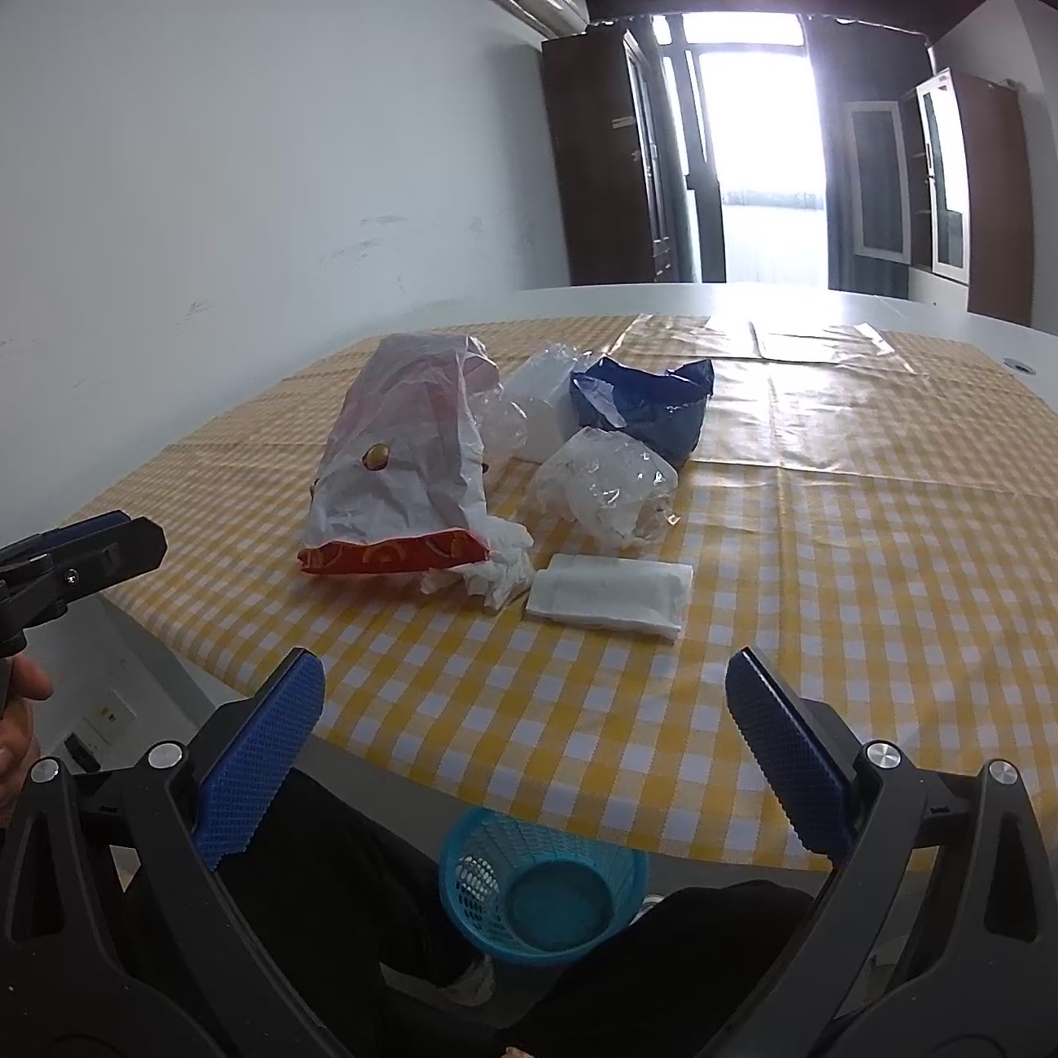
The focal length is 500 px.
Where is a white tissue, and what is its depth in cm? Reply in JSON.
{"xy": [579, 589], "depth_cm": 23.4}
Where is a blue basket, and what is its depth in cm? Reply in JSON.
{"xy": [535, 894], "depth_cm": 68.4}
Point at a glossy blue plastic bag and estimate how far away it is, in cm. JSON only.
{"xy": [657, 409], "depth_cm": 29.5}
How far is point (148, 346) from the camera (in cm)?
65.1
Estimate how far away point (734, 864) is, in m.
0.125
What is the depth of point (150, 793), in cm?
5.2
